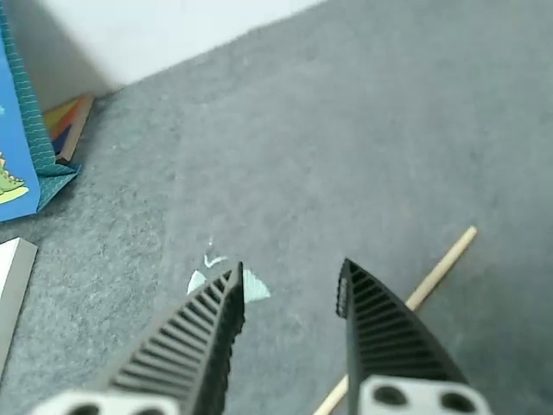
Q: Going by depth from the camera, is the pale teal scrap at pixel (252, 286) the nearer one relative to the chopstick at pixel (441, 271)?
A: No.
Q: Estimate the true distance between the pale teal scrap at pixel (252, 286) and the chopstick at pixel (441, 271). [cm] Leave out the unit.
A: 12.0
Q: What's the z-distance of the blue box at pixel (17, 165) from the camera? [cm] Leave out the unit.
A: 38.7
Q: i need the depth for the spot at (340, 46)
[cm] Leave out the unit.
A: 37.2
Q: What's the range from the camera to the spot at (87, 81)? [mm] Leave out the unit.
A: 501
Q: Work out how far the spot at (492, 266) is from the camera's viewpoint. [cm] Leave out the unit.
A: 21.5
